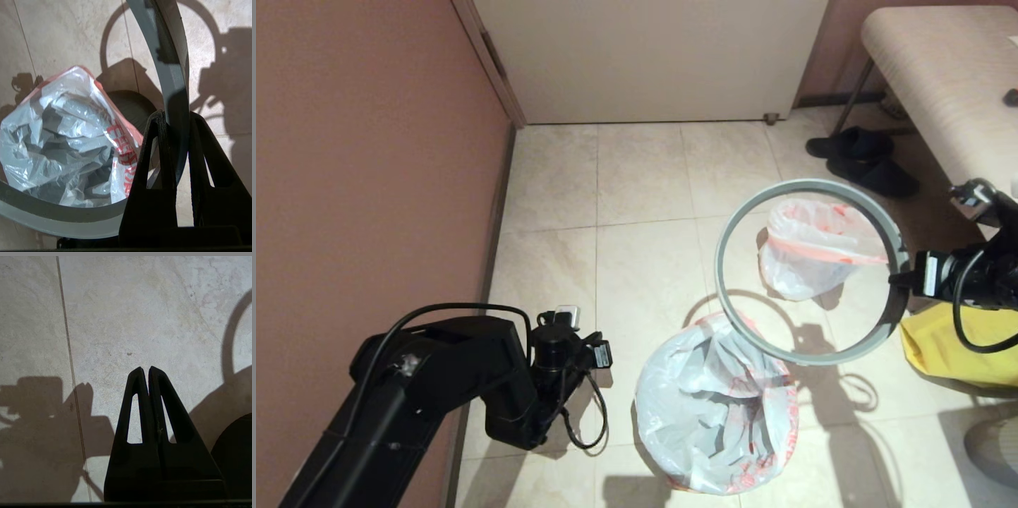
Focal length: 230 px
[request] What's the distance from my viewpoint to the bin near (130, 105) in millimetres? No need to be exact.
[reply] about 532 millimeters
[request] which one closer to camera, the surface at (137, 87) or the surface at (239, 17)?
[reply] the surface at (239, 17)
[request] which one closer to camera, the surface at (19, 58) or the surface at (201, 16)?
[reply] the surface at (201, 16)
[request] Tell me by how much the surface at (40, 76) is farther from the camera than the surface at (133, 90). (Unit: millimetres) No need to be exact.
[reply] about 102 millimeters
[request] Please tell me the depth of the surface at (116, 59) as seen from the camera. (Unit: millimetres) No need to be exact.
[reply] about 571 millimeters
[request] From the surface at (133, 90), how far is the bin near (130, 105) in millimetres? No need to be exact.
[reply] about 62 millimeters
